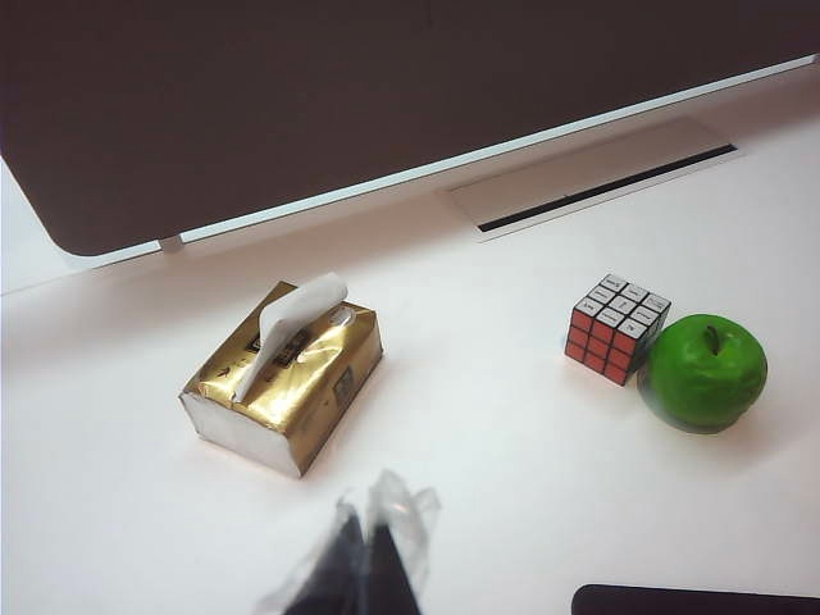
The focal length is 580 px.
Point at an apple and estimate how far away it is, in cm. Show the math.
Pixel: (707, 368)
Edge pixels: (663, 411), (745, 329)
Size in pixels = sqrt((745 - 663)**2 + (411 - 329)**2) = 116 px
Physical size ~ 8.5 cm
Depth = focal length * physical size / size in pixels = 580 * 8.5 / 116 = 42.5 cm
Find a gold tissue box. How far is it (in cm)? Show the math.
Pixel: (300, 396)
Edge pixels: (229, 336), (344, 411)
Size in pixels = sqrt((344 - 229)**2 + (411 - 336)**2) = 137 px
Physical size ~ 10.8 cm
Depth = focal length * physical size / size in pixels = 580 * 10.8 / 137 = 45.7 cm
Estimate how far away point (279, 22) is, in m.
0.533
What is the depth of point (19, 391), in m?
0.512
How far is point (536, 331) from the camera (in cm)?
53.8
